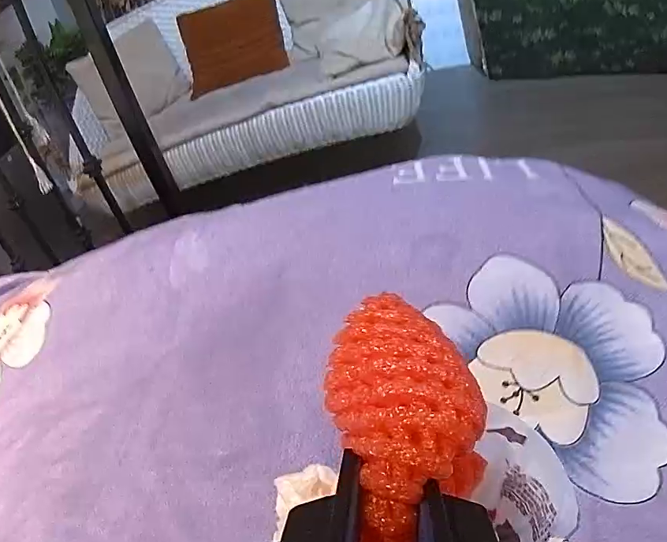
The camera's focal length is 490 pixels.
Figure out whether the spot at pixel column 167, row 108 or the spot at pixel column 128, row 327 is nearer the camera. -> The spot at pixel column 128, row 327 is closest.
Report the depth value at the spot at pixel column 610, row 55. Use cm. Round it. -> I'd estimate 172 cm.
Would you say the spot at pixel column 573, row 410 lies more than 9 cm from where the camera is? -> Yes
Depth of the spot at pixel column 508, row 402 from the viewer (cm)? Round it. -> Somewhere near 20 cm.
Distance between the spot at pixel column 610, row 55 and the spot at pixel column 150, row 379 please
Use cm. Round it. -> I'd say 218 cm.
